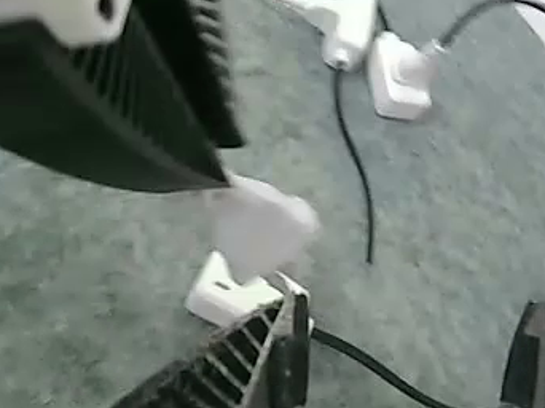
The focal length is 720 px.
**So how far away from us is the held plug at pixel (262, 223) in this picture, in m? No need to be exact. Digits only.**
0.16

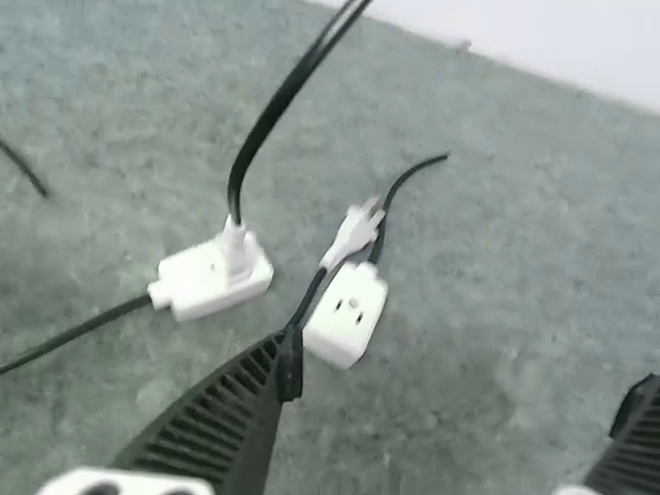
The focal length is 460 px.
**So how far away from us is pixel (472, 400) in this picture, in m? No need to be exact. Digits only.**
0.25

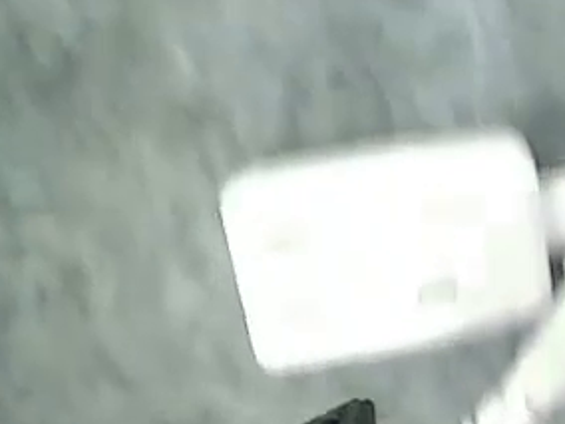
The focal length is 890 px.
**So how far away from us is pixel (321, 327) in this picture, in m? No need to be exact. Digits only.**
0.14

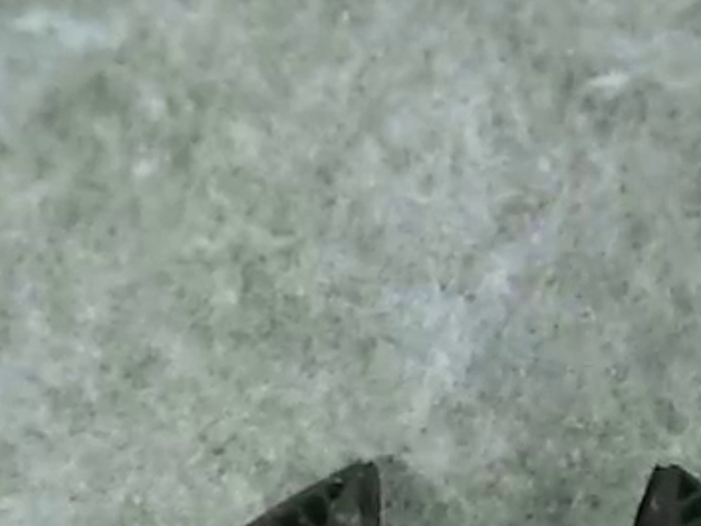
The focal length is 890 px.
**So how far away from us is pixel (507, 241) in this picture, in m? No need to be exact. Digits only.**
0.12

